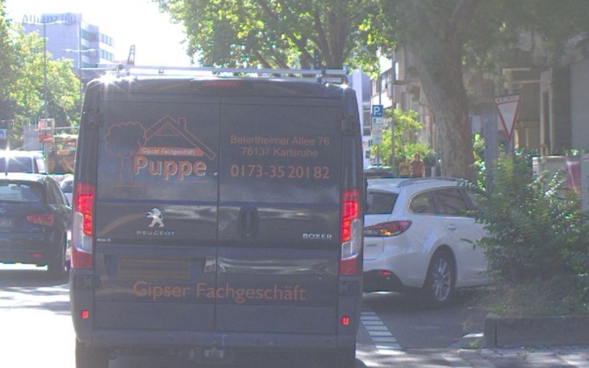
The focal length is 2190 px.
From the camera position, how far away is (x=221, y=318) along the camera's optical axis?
1468cm

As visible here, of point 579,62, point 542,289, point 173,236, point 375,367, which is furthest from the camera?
point 579,62

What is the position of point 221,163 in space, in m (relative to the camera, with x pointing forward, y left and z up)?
(14.65, 0.49, 0.13)

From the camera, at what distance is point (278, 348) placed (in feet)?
47.7

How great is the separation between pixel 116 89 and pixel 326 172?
1514mm

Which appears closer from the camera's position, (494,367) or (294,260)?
(294,260)

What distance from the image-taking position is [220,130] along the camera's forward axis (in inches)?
577

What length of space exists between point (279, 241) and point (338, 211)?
1.45 ft

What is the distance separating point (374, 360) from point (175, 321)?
3.76m

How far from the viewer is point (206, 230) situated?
48.1ft

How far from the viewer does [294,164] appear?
14.7 metres

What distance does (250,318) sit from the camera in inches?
578

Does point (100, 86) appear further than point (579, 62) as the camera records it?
No

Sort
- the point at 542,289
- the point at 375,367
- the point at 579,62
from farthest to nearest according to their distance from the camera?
the point at 579,62 → the point at 542,289 → the point at 375,367

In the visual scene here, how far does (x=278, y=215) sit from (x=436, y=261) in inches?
378

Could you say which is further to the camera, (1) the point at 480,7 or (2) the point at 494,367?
(1) the point at 480,7

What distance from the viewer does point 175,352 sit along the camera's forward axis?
14.6 meters

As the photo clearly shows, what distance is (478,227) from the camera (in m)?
25.0

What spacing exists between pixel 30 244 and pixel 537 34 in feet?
44.4

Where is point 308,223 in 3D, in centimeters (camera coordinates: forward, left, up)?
(1463, -9, -26)

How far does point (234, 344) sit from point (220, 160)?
48.2 inches

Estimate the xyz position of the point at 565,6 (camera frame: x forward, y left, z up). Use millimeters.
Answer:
(39077, -4814, 3154)

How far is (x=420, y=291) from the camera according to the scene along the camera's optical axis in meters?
24.4
